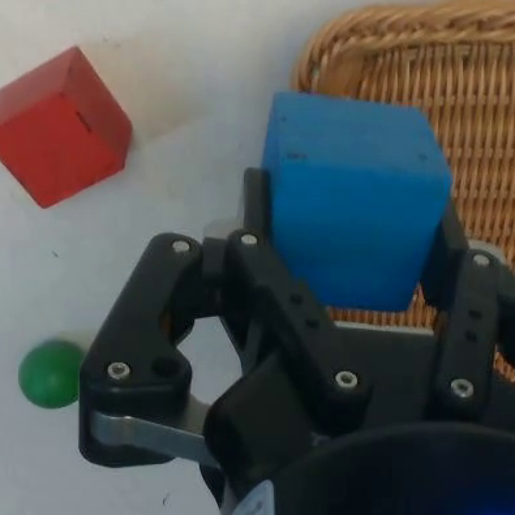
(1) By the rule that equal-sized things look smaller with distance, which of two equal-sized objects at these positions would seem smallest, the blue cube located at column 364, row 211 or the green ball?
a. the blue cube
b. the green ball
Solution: b
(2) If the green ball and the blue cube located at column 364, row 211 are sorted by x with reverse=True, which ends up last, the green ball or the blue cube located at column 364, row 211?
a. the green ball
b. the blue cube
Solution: a
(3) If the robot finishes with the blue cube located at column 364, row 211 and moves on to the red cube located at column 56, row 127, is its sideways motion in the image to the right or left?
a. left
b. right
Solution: a
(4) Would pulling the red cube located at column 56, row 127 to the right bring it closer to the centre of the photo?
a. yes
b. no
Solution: a
